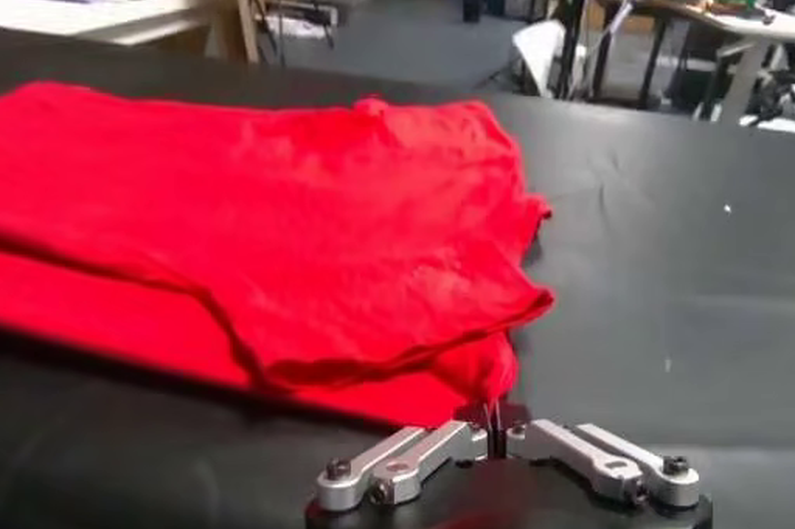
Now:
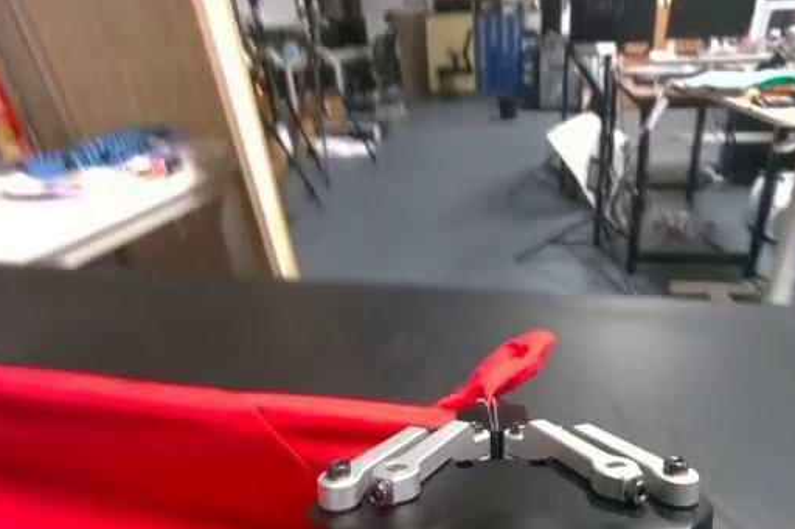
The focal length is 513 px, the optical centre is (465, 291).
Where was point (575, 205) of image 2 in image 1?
hidden
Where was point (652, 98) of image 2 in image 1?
[618, 3]
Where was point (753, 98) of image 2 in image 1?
[707, 6]
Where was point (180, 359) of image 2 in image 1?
[246, 99]
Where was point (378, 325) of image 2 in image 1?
[400, 97]
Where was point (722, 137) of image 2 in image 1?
[675, 62]
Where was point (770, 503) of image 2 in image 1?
[669, 187]
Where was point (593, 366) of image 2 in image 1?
[563, 129]
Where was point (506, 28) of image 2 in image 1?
out of view
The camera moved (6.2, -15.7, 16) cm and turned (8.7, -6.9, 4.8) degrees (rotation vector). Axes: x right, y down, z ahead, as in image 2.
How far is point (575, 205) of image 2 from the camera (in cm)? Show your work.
Match in image 1: hidden, so can't triangulate
Estimated depth ≈ 303.4 cm
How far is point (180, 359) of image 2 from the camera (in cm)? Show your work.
Match in image 1: (246, 99)
Lens distortion: small
With the camera's turn undone = (246, 99) rotated by (-8.7, 6.9, -4.8) degrees = (312, 204)
Shift in y = 204 − 359 = -155 px
Pixels from centre = 204 − 291 = -87 px
Depth = (focal length × move down − pixels from centre × move ahead) / shift = (513 × (-15.7) − (-87) × 16) / (-155) = (-8054.1 − (-1392)) / (-155) = -6662.1 / (-155) = 43.0 cm
